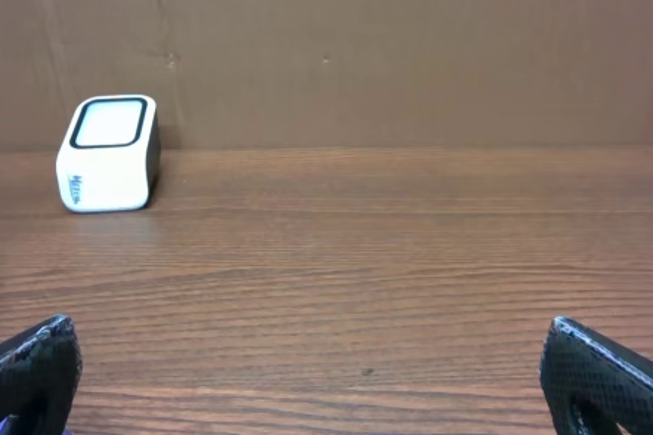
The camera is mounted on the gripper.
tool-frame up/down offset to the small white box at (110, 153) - down: 117 millimeters
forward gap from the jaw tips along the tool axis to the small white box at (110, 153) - 373 millimeters
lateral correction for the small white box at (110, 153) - left: 203 millimeters
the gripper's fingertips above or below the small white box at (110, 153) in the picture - below
